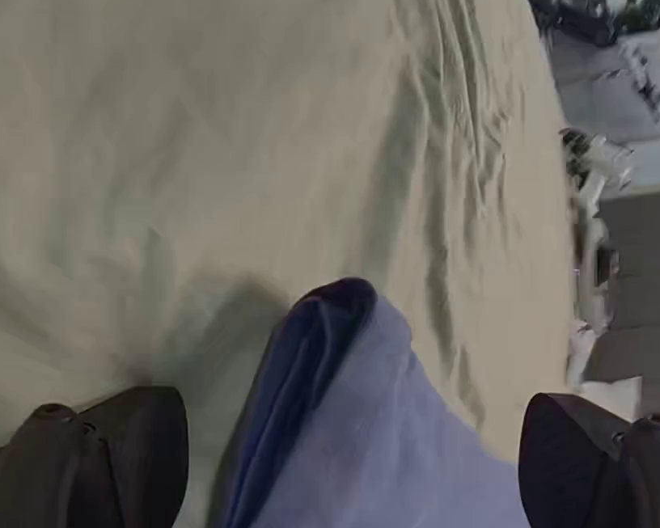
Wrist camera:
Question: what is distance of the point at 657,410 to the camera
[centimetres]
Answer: 92.0

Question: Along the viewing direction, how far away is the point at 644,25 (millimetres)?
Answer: 2042

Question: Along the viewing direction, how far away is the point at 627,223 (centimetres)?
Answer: 122.7

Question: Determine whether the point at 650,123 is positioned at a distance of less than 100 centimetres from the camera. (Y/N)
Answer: N

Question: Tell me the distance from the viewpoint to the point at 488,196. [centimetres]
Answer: 38.5

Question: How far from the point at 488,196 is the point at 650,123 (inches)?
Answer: 121.5

